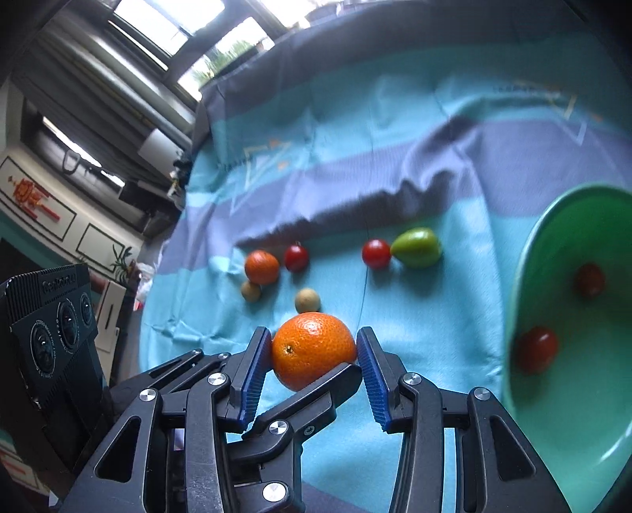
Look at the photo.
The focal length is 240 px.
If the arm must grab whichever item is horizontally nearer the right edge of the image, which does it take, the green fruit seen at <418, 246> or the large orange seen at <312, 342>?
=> the green fruit
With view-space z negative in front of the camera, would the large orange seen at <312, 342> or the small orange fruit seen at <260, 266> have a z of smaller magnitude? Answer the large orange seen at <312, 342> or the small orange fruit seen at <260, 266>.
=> the large orange
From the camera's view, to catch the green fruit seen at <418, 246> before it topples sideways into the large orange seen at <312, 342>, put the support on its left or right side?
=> left
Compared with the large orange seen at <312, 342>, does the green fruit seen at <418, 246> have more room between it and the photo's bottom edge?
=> yes
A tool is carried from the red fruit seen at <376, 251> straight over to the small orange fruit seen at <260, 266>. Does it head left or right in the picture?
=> left
